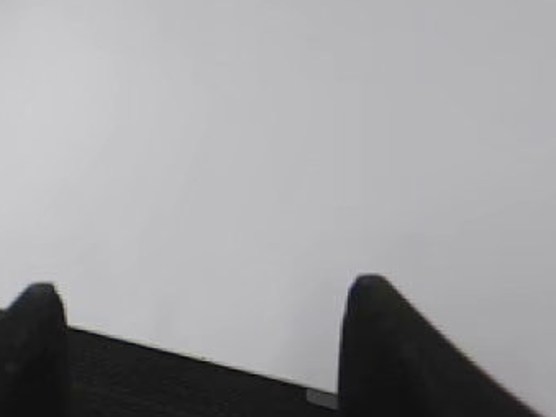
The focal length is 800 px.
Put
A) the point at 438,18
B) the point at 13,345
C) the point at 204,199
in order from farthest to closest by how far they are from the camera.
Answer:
the point at 438,18
the point at 204,199
the point at 13,345

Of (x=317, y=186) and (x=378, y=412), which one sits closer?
(x=378, y=412)

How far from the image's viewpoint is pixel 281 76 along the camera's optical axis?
0.322 meters

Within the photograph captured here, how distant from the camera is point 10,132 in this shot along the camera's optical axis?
305 millimetres

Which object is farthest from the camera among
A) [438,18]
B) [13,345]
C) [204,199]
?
[438,18]

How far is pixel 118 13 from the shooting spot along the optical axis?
1.052ft

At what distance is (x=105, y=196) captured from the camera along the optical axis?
0.997ft

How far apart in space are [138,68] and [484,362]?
0.173m

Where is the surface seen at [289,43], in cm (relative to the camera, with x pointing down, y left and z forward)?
(-6.7, -0.5, 32.6)

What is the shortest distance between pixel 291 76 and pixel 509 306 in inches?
4.76

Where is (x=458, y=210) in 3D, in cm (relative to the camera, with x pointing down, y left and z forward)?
(0.1, -6.9, 31.7)

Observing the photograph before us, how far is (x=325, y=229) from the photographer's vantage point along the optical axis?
31.0 cm

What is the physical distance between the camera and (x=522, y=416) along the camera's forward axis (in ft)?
0.282

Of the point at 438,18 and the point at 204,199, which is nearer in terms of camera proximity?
the point at 204,199

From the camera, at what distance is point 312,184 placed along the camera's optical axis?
1.029ft

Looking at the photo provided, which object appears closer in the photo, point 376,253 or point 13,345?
point 13,345

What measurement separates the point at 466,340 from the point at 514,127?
8.7 cm

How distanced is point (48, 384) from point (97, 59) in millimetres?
230

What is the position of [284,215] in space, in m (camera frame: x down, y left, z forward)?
(0.003, -0.002, 0.310)

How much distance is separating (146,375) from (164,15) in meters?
0.696

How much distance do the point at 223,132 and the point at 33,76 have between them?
7.9 cm

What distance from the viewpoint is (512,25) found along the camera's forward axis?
0.337m

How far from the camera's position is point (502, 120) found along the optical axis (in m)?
0.328
